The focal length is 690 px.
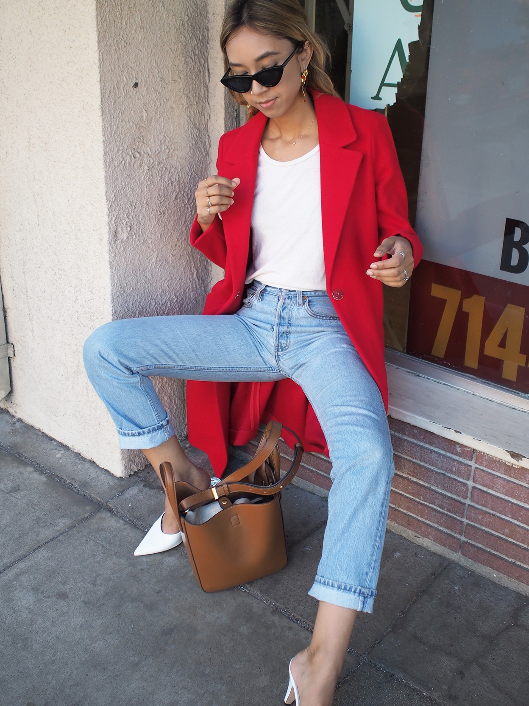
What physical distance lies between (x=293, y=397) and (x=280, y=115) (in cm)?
96

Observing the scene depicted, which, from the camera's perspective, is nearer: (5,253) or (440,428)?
(440,428)

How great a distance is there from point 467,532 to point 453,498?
129 millimetres

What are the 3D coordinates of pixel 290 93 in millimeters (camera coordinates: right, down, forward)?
(83, -810, 2181)

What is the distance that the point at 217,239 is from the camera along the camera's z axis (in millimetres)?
2491

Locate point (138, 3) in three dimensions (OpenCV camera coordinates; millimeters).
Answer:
(-441, -1228, 2479)

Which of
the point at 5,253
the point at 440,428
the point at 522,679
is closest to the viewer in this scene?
the point at 522,679

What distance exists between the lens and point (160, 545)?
2516mm

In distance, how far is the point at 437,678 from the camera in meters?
2.00

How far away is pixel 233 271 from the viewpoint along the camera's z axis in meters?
2.40

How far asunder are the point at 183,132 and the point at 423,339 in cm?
124

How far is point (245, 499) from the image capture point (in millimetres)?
2269

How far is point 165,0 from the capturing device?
2566 mm

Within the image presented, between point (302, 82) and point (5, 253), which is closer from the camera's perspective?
point (302, 82)

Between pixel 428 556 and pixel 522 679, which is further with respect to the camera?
pixel 428 556

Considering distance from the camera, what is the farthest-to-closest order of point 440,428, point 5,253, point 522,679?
point 5,253
point 440,428
point 522,679

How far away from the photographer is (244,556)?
2269 millimetres

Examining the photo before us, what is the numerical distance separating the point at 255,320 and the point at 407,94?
3.22ft

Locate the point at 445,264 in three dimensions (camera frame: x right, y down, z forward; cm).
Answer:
(66, -32, 253)

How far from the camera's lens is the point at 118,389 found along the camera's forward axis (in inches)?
90.2

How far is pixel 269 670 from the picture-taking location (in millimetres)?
2029

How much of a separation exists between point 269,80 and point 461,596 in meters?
1.76

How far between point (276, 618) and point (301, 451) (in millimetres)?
539
